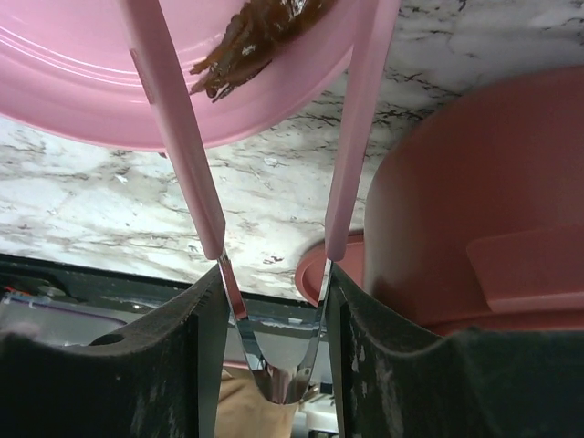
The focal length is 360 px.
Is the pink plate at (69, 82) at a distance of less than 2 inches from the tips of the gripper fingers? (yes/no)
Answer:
no
